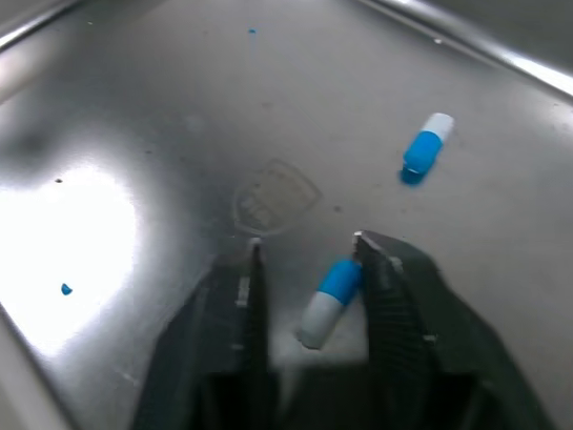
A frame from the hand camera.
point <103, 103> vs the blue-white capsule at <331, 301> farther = point <103, 103>
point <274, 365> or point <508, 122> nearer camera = point <274, 365>
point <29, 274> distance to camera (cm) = 10.4
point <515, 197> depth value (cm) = 11.0
